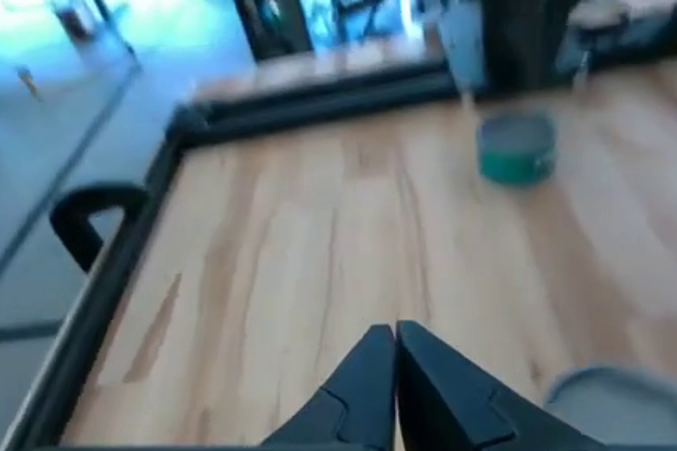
Measured across, the green-labelled can comes to 2 inches.
The range from the camera to the green-labelled can is 16 inches.
